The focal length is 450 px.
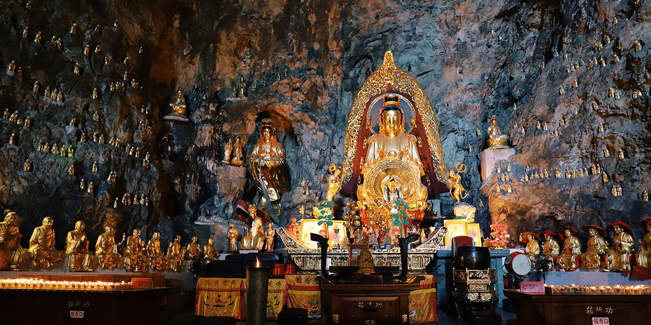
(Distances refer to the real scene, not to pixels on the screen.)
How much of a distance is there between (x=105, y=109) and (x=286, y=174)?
5660 millimetres

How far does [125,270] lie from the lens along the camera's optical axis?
9297 mm

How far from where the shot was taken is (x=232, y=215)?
13.8m

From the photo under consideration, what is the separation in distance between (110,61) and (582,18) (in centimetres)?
1228

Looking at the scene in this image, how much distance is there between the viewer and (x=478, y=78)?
14359 mm

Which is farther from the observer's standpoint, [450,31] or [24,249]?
[450,31]

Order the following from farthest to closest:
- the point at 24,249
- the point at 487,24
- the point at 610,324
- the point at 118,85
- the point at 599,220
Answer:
the point at 487,24, the point at 118,85, the point at 599,220, the point at 24,249, the point at 610,324

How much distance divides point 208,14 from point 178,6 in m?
0.95

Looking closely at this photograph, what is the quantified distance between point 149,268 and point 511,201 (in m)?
9.18

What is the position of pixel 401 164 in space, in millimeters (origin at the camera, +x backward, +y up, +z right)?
(-11812, -50, 2020)

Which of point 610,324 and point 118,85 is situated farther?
point 118,85

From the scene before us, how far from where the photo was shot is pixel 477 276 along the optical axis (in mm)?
6395

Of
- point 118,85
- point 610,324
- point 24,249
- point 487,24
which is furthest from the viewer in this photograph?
point 487,24

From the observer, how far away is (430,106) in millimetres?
12727

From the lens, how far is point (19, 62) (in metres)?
9.53

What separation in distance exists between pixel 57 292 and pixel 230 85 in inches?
465

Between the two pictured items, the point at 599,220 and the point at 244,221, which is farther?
the point at 244,221

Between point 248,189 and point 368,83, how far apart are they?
5.37 metres

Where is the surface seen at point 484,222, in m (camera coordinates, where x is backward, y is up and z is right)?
(-12.78, -1.73, 4.55)

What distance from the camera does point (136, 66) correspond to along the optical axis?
12.9 m

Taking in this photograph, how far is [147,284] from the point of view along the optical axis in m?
3.99

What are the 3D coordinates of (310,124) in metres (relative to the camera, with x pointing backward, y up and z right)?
(-14.70, 1.24, -0.51)

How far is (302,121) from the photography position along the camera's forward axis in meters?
14.7
